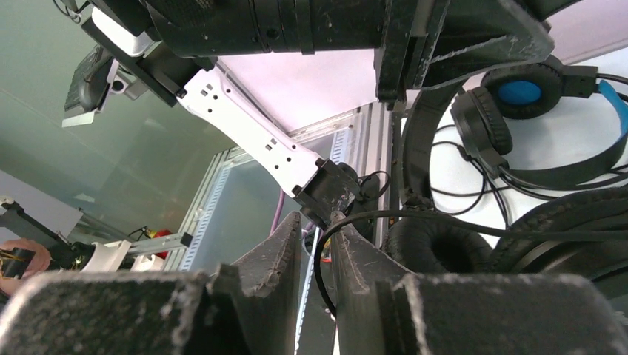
Q1. What is the range offset of the spot at [58, 51] behind the spot at [218, 176]? I need it in mm. Return JSON.
A1. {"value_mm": 165}

Q2. Range to the spot at [195, 110]? I need it in mm. Return JSON.
A2. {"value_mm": 399}

Q3. Quick one: depth of the spot at [136, 231]? I need it in mm. Return JSON.
A3. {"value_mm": 1918}

Q4. Depth of the spot at [92, 149] from the viewer? I need it in mm. Return JSON.
A4. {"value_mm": 1429}

